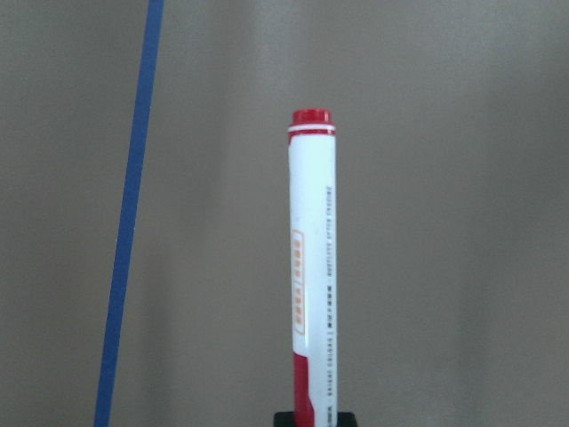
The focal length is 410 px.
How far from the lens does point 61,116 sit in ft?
0.882

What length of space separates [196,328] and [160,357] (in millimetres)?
31

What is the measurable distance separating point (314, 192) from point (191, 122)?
0.176 metres

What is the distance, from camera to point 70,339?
27.5cm

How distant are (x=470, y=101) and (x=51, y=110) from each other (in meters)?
0.278

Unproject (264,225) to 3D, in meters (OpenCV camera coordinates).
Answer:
(-0.013, 0.007, 0.276)

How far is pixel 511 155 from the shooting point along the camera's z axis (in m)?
0.280

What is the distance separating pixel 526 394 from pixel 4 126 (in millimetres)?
398

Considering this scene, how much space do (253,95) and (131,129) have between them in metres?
0.084

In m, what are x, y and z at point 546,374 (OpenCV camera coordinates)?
(0.183, 0.112, 0.287)

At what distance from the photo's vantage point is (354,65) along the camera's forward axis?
0.274 meters

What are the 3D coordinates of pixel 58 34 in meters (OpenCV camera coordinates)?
(-0.147, -0.117, 0.267)

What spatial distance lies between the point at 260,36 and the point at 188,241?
143 mm

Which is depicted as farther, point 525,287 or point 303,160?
point 525,287

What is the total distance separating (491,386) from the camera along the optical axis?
28.6 centimetres

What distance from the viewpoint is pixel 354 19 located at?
27.3 cm

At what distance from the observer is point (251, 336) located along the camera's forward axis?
27.9 cm

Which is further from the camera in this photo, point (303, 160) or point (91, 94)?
point (91, 94)

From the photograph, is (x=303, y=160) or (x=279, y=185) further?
(x=279, y=185)

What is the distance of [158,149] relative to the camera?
27.2 centimetres

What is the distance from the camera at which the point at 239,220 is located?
27.6 cm
